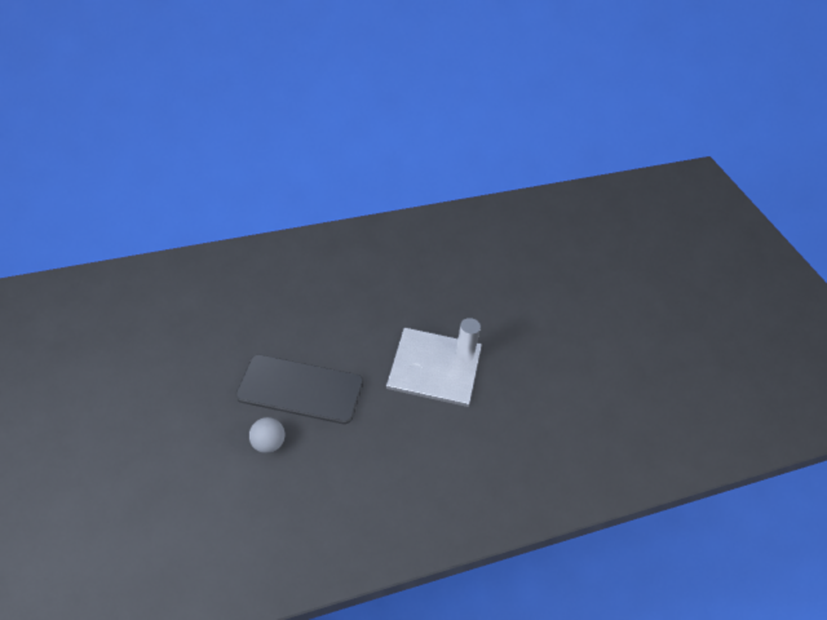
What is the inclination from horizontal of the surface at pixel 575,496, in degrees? 0
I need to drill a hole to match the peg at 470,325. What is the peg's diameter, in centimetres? 2.6
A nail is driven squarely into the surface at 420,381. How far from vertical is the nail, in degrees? 1
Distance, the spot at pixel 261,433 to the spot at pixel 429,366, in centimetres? 24.5
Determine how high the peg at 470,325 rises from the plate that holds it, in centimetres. 6.3
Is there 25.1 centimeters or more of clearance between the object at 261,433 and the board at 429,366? Nope.
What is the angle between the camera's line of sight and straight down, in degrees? 40
